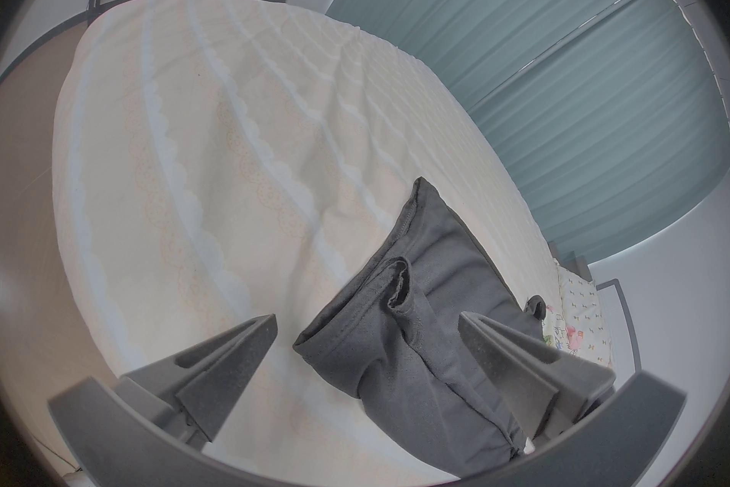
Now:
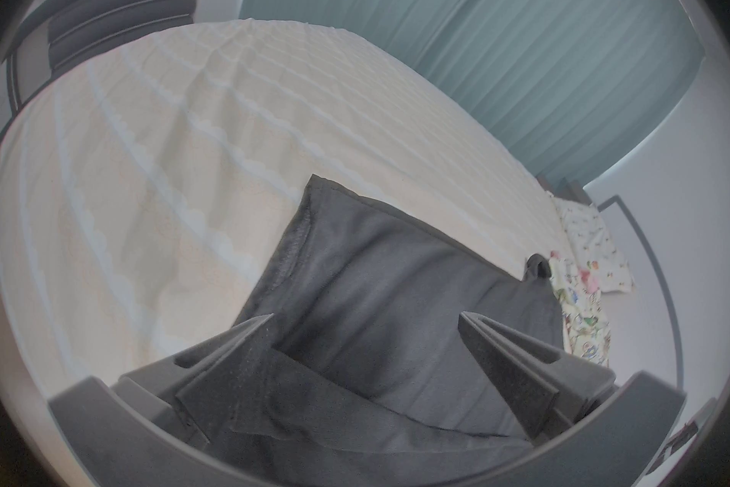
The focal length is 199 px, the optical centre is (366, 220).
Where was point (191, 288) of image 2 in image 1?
[348, 216]
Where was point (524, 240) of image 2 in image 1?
[529, 285]
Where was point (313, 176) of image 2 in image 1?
[421, 178]
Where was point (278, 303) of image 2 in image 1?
[403, 247]
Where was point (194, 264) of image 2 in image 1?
[351, 202]
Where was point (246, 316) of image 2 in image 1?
[382, 252]
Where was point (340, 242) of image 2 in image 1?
[437, 225]
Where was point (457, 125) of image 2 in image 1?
[496, 176]
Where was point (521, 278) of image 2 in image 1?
[522, 309]
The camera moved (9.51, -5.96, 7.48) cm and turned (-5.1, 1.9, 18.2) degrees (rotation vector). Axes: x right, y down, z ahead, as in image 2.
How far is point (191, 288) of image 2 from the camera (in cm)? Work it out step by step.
Match in image 1: (348, 216)
Lens distortion: too large to triangulate
Depth by eye ≈ 10.5 cm
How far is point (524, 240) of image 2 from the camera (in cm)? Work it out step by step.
Match in image 1: (529, 285)
Lens distortion: too large to triangulate
Depth by eye ≈ 41.6 cm
